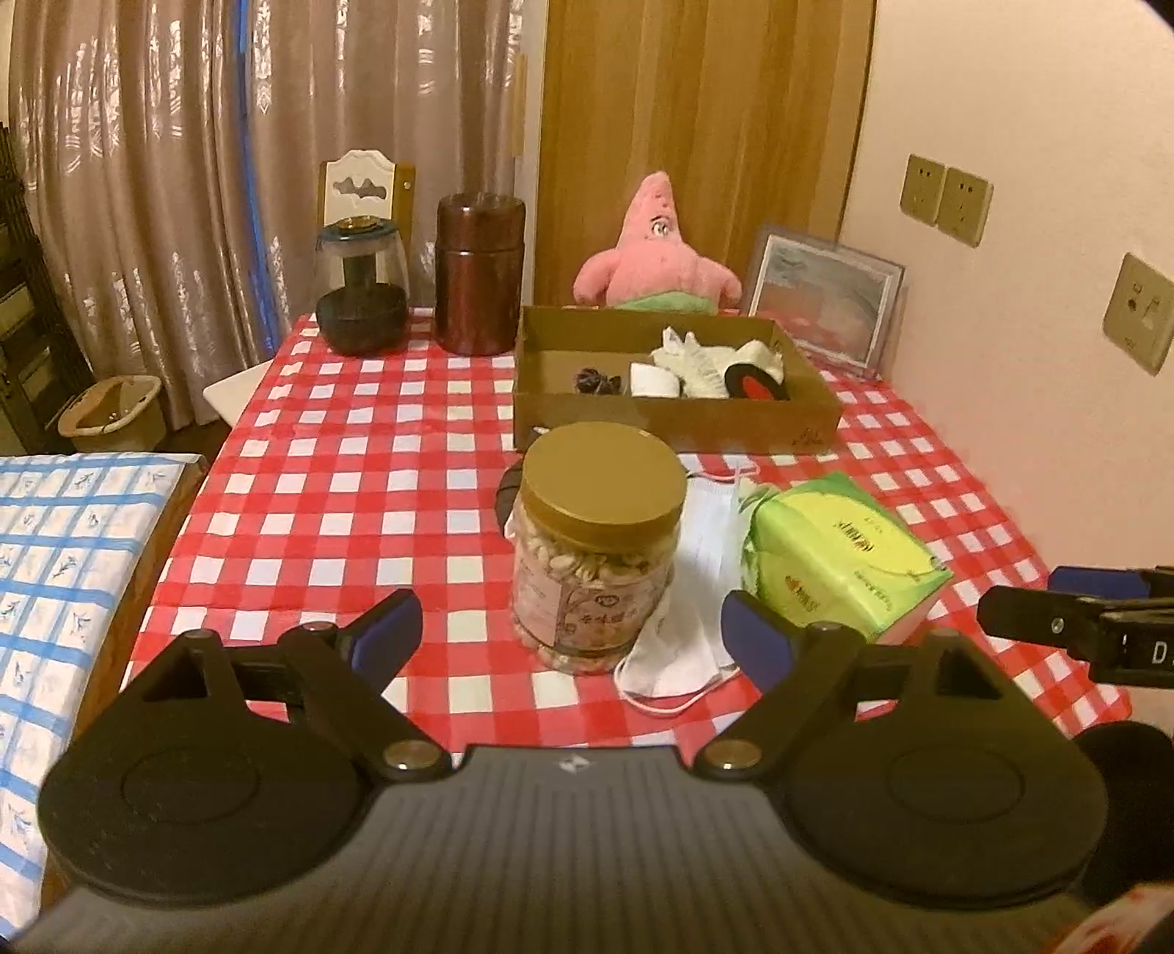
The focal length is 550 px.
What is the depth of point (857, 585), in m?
0.300
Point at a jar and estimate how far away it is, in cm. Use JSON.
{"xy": [601, 494], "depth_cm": 28.5}
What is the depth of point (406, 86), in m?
1.207
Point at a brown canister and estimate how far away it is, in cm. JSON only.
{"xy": [478, 227], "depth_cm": 58.3}
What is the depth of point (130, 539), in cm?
70.2
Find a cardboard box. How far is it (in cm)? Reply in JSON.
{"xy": [560, 343], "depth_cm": 67.8}
